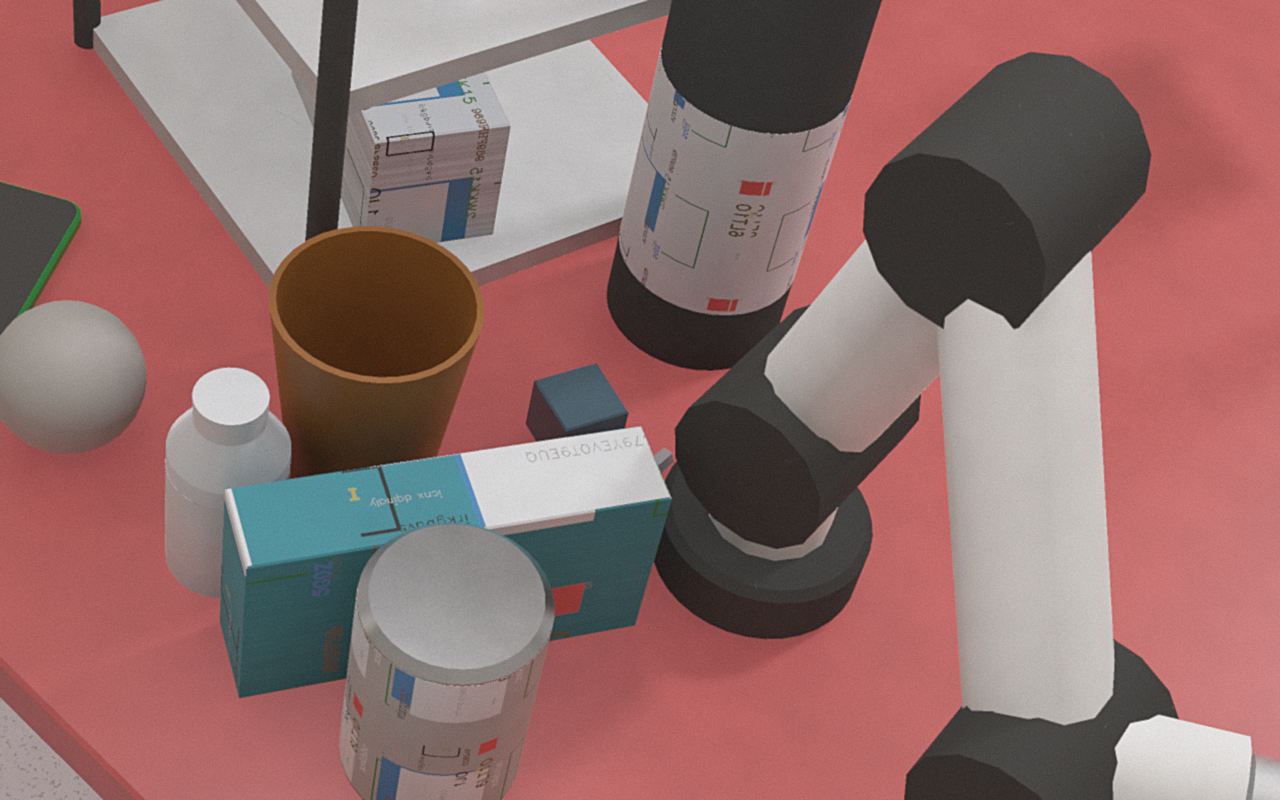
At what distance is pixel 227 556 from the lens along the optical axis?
863 mm

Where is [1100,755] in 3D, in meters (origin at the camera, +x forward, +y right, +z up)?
(0.774, 0.164, -0.127)

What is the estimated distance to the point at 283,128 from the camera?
1.096 metres

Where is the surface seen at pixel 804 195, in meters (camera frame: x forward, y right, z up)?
(0.981, 0.074, 0.093)

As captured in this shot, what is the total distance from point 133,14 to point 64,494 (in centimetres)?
31.0

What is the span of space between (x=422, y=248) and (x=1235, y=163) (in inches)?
20.99

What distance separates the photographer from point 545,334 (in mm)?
1052

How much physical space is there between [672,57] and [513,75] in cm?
22.7

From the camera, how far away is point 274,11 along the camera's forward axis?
3.064 ft

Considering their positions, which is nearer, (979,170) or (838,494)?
(979,170)

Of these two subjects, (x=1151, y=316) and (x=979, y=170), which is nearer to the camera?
(x=979, y=170)

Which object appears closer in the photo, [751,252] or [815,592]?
[815,592]

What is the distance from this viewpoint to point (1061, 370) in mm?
759

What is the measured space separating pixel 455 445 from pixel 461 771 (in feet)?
0.674

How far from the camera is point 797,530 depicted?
0.889m

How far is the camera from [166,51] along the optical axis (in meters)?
1.119

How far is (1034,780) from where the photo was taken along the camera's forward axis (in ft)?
2.484
